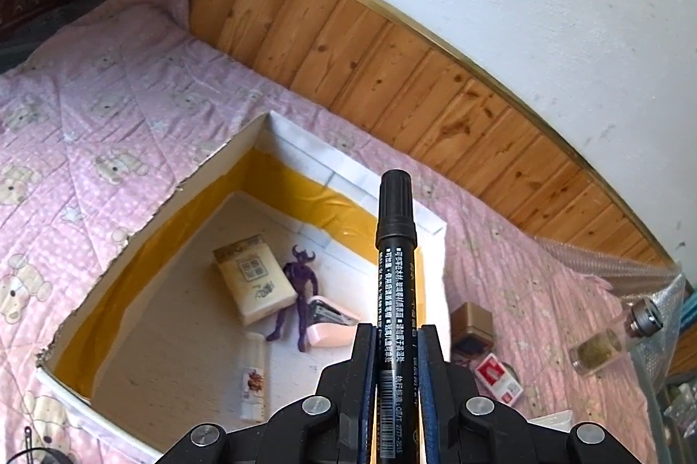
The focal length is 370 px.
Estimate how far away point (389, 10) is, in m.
0.535
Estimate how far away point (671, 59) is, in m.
0.516
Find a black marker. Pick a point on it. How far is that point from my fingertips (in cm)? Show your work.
Where the fingertips would meet: pixel (392, 335), depth ≈ 13.1 cm
Black marker: pixel (396, 239), depth ≈ 13.2 cm
Ahead = object depth − fingertip depth = 13.2 − 13.1 = 0.1 cm
Right of the fingertips ≈ 0.1 cm
Down from the fingertips ≈ -3.5 cm
Distance = √(ahead² + right² + down²) = √(0.1² + 0.1² + (-3.5)²) = 3.5 cm
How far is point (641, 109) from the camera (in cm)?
60.2
